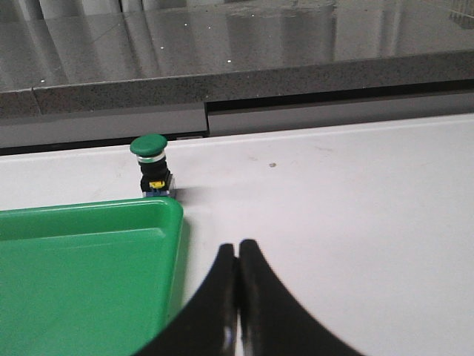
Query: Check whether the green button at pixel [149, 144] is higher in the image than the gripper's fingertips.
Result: Yes.
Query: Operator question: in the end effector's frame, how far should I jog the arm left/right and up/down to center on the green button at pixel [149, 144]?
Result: The gripper should go 93 millimetres to the left and 37 millimetres down.
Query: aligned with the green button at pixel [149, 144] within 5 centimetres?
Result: No.
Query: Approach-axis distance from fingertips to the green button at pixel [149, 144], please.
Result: I'd say 260 millimetres.
